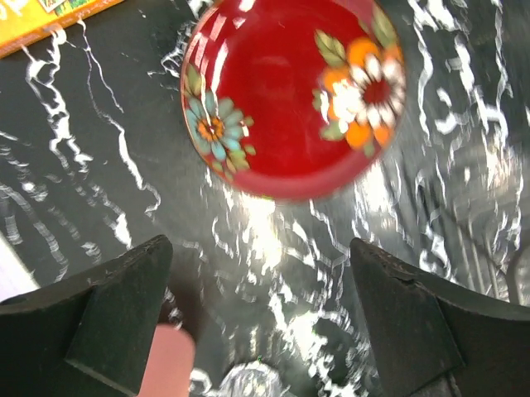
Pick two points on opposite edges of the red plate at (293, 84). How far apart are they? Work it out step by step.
Real size ≈ 15.6 cm
Opposite edges: (182, 100), (403, 100)
Size in pixels = 403 - 182 = 221 px
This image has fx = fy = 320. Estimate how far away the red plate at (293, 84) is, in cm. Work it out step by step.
Depth = focal length * real size / size in pixels = 320 * 15.6 / 221 = 22.6 cm
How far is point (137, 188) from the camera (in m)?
0.273
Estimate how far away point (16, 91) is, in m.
0.245
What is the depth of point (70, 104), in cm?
24.8
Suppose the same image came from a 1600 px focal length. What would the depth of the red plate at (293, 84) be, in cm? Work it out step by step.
Depth = focal length * real size / size in pixels = 1600 * 15.6 / 221 = 112.9 cm
